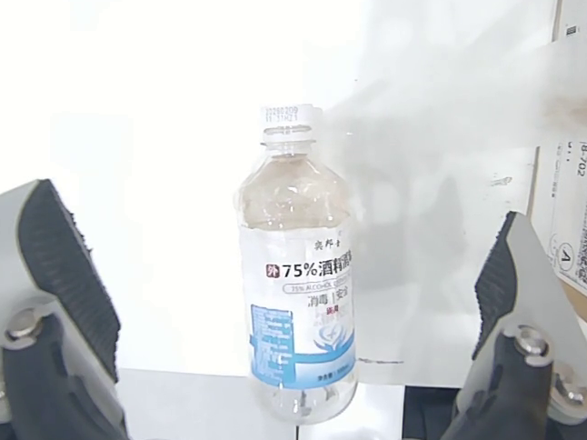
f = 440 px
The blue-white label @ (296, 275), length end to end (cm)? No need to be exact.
8
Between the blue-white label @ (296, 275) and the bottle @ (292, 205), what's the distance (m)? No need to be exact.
0.03
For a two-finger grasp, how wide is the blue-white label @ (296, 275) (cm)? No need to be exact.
6
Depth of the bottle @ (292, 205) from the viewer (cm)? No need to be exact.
21
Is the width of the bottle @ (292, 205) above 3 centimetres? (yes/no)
yes
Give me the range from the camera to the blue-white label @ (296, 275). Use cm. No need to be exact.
22
